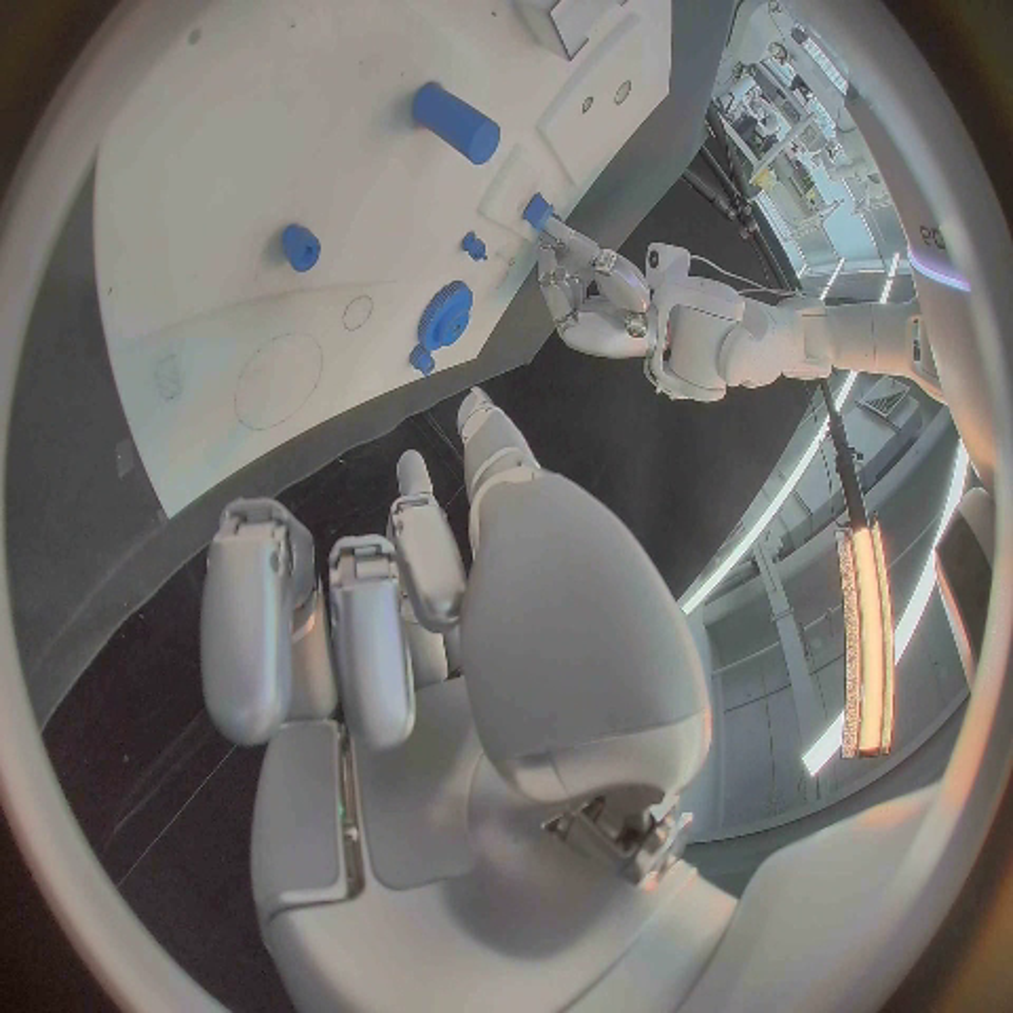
Q: Depth to the round blue gear seen at (446, 317), please. Measure in m. No need to be exact. Leave out the unit.
A: 0.23
Q: Estimate the physical length of the round blue gear seen at (446, 317) from the picture. Measure in m. No need to be exact. Leave out the unit.
A: 0.06
